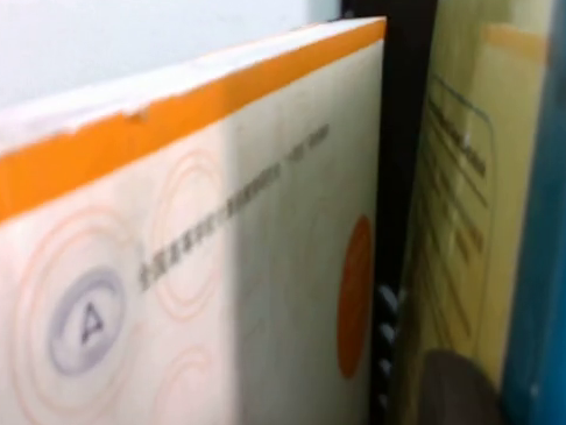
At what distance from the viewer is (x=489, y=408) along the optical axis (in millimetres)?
92

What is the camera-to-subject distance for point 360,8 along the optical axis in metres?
0.246

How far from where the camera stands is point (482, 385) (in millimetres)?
97

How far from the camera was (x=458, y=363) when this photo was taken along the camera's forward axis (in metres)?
0.104
